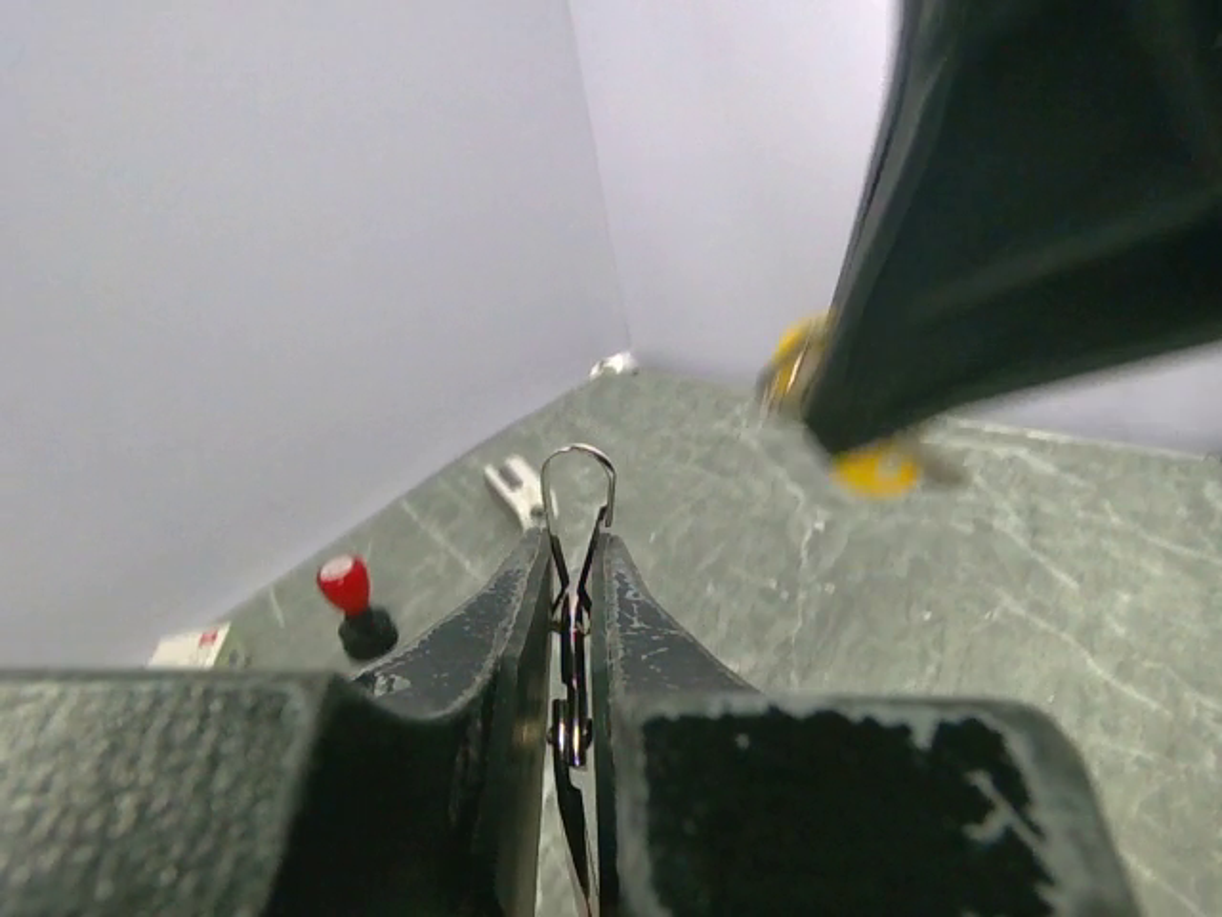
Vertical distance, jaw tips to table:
27 cm
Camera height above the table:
36 cm
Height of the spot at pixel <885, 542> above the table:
0 cm
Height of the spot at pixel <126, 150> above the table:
36 cm
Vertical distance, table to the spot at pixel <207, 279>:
25 cm
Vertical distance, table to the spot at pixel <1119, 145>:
33 cm
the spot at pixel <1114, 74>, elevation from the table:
34 cm
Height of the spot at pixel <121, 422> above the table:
18 cm
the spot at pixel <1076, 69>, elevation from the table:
34 cm
